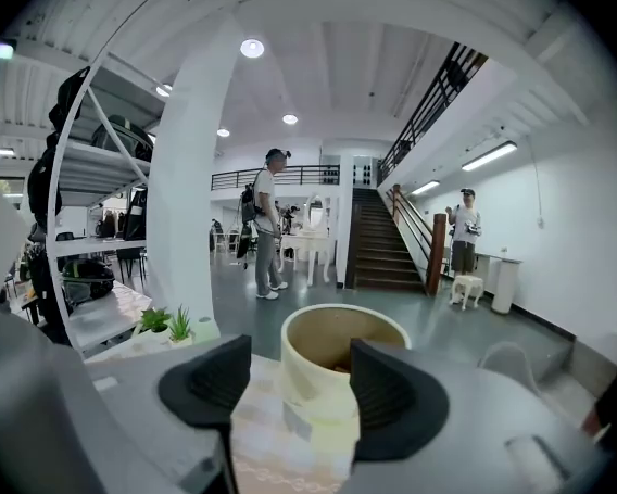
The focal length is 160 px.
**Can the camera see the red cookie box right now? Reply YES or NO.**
NO

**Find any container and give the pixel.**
(x=320, y=351)

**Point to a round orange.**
I can't spot any round orange.

